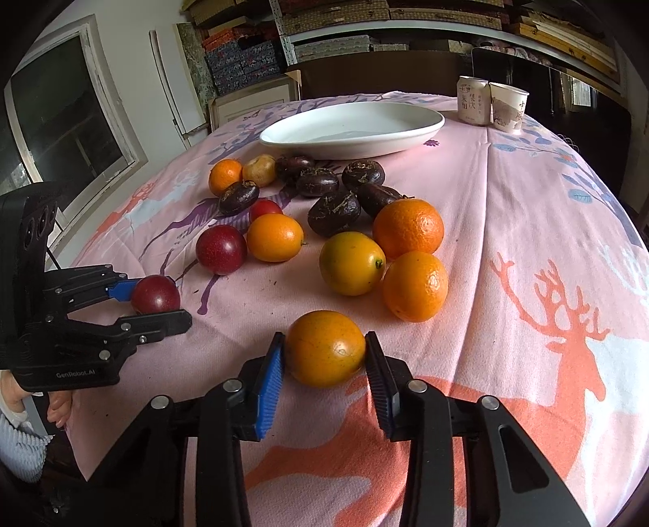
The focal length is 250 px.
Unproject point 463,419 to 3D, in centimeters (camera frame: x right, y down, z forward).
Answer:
(4.5, 4.7, 6.2)

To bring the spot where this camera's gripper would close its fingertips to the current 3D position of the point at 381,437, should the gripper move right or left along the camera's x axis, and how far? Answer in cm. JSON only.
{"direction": "right", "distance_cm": 2.3}

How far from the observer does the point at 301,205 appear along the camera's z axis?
224 mm

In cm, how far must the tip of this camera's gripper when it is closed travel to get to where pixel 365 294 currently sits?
3.8

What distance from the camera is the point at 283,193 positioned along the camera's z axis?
25.1 centimetres

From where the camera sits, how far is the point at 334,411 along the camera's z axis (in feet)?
0.34

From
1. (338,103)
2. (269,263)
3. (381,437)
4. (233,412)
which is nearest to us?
(233,412)

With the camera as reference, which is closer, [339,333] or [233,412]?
[233,412]

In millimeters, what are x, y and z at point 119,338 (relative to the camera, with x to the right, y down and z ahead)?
(-118, 35, 103)

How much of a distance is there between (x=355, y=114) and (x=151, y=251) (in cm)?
38.7

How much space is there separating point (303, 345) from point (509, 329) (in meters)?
0.11

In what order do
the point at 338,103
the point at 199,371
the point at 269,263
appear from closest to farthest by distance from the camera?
the point at 199,371 → the point at 269,263 → the point at 338,103

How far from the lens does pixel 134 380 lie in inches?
4.97

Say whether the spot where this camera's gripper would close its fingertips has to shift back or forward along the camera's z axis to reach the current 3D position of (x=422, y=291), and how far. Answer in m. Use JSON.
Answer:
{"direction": "back", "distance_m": 0.018}

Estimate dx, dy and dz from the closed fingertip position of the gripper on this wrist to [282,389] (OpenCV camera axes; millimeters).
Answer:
(-23, 20, -13)

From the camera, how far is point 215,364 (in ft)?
0.43

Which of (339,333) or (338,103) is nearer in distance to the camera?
(339,333)

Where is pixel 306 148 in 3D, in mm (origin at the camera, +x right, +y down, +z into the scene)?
(-20, -130, 231)

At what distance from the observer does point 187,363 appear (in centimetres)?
13.3

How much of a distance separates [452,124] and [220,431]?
468 millimetres

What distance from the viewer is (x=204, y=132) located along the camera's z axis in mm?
1303

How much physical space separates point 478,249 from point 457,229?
0.03 meters

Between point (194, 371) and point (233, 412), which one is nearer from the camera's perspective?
point (233, 412)

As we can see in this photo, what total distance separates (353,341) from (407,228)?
6.9cm

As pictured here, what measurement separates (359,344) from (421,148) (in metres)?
0.27

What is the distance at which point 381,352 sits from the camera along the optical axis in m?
0.10

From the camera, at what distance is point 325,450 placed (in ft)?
0.30
